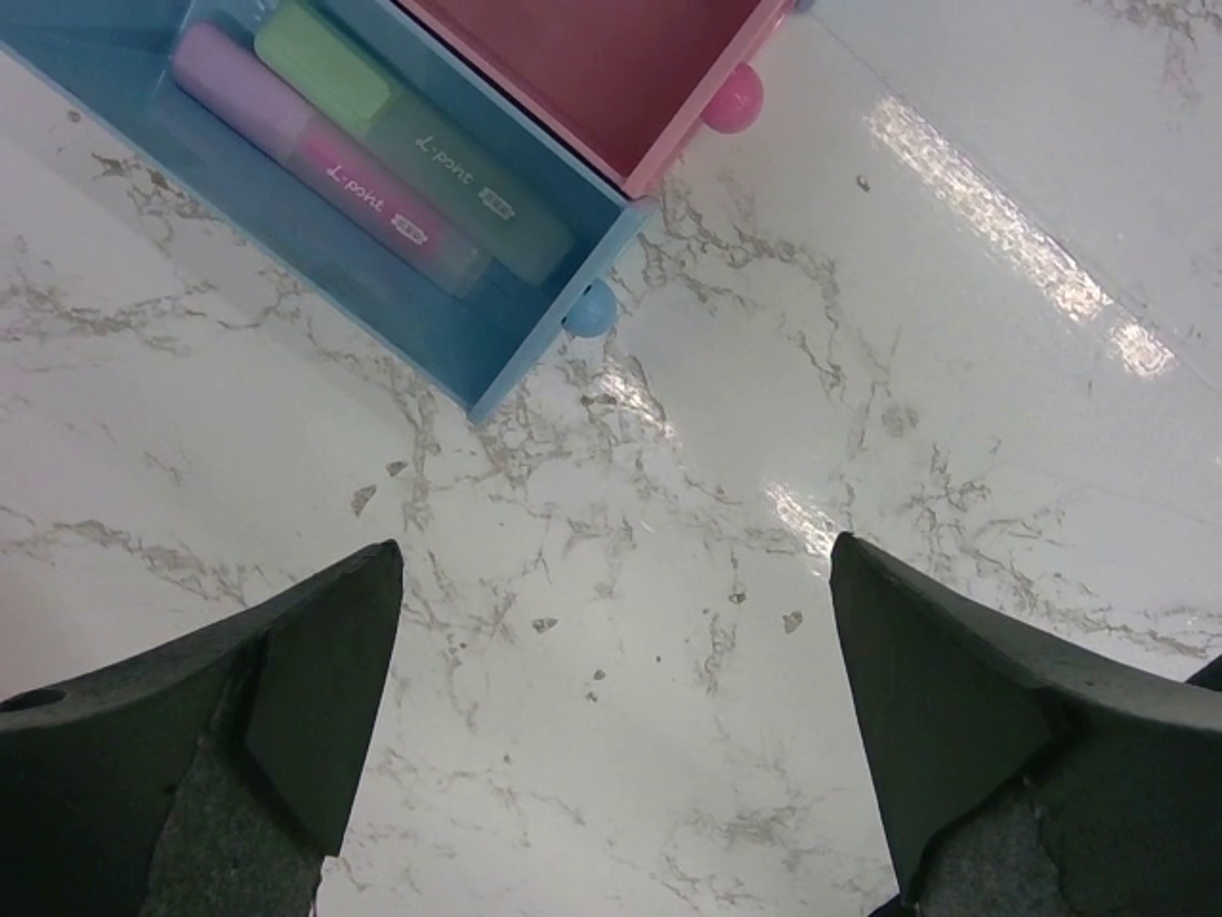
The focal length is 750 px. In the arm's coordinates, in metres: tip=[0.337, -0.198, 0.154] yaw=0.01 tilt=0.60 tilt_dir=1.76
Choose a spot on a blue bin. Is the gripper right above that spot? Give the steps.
Blue bin: at (100, 48)
Spot straight below the gripper: (661, 402)
Gap right in the image: about -0.166 m
Gap up in the image: about 0.116 m
Image right, in the arm's axes = (cos(yaw), sin(yaw)) = (cos(0.01), sin(0.01)) = (1.000, 0.010)
Image up, in the arm's axes = (-sin(yaw), cos(yaw)) = (-0.010, 1.000)
Move = gap right * image right + gap up * image up = -0.166 * (1.000, 0.010) + 0.116 * (-0.010, 1.000) = (-0.167, 0.114) m
Target = tip + move = (0.337, -0.198) + (-0.167, 0.114) = (0.170, -0.084) m
Length of the move = sqrt((-0.167)^2 + 0.114^2) = 0.202 m
Lined up (within 0.02 m)? 0.202 >= 0.02, so no
